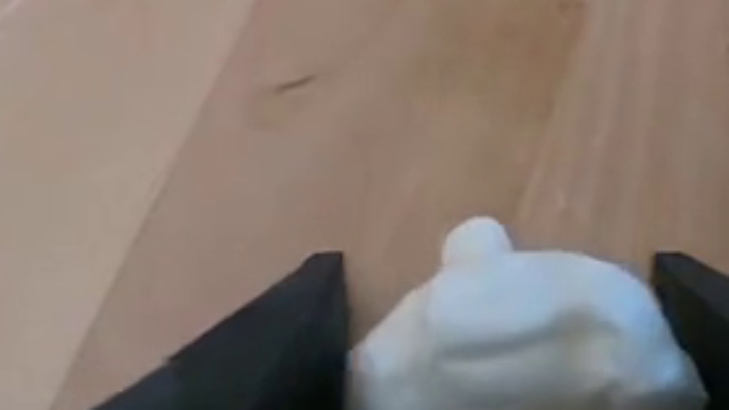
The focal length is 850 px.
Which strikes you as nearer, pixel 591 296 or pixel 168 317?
pixel 591 296

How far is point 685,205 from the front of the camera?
11.2 cm

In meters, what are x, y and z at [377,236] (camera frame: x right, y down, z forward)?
(0.002, 0.004, 0.113)

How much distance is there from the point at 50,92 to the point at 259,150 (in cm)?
3.2

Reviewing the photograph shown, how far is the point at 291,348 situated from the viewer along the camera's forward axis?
0.257ft

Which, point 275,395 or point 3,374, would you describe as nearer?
point 275,395

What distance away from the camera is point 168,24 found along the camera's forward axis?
12.7cm

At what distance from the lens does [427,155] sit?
117 mm

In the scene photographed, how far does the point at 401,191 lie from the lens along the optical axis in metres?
0.115

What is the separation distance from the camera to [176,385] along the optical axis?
0.072m

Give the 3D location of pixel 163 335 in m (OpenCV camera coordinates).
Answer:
(-0.025, 0.016, 0.110)

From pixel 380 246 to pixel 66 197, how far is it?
1.71 inches

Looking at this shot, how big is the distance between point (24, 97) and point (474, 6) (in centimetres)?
6.7

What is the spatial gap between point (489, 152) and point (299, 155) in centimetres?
2.6

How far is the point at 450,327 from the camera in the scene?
79mm

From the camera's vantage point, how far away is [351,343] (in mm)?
104

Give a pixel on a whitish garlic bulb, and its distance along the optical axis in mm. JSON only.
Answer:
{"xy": [523, 393], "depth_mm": 77}
